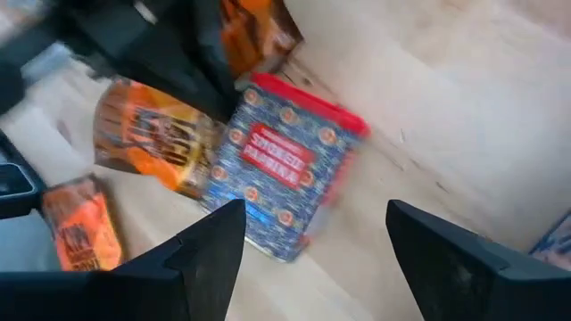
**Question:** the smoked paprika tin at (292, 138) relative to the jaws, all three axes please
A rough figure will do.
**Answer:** Left 1 cm / up 2 cm / forward 5 cm

